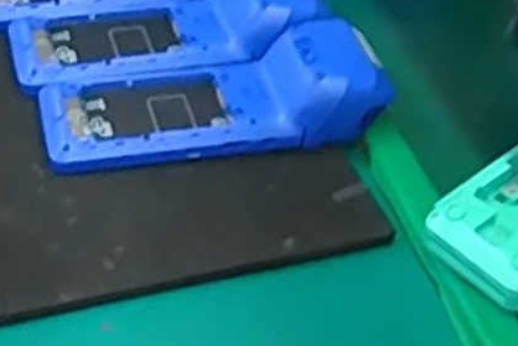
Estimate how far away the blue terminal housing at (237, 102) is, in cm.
60.2
